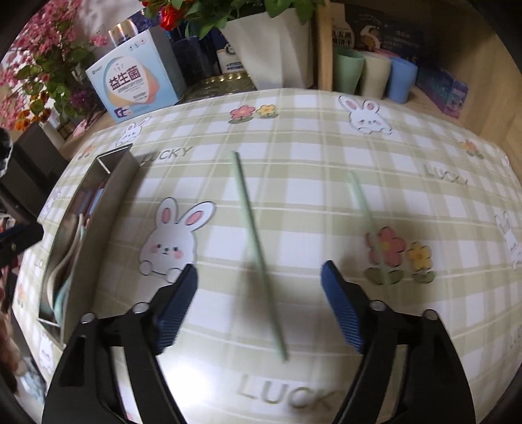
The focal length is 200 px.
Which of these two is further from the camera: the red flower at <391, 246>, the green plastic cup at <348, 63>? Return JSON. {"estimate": "green plastic cup"}
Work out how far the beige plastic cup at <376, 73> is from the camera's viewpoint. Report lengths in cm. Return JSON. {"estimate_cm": 26.9}
